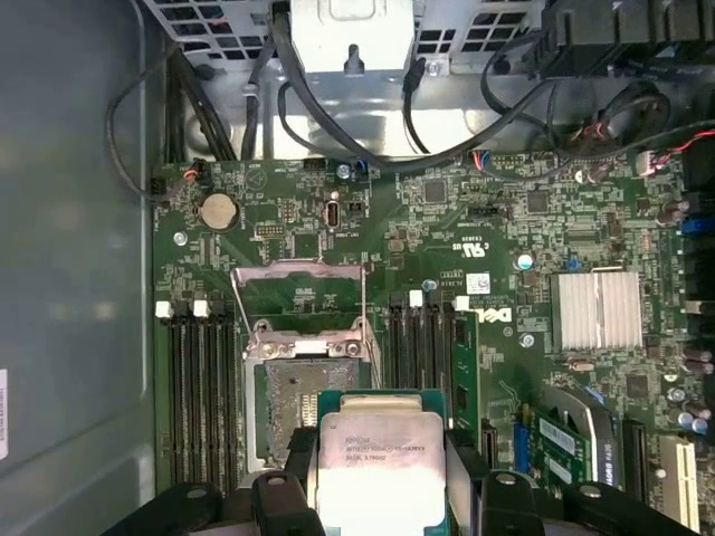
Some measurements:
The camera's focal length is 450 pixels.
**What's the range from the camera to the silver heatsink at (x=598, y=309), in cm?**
approx. 24.0 cm

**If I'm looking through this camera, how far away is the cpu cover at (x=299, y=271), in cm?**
approx. 25.1 cm

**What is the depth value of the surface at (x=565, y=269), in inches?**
approx. 9.8 in

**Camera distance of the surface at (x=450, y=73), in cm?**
approx. 27.2 cm

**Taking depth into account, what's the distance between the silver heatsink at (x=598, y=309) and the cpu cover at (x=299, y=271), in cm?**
approx. 16.5 cm

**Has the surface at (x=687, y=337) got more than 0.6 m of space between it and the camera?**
no

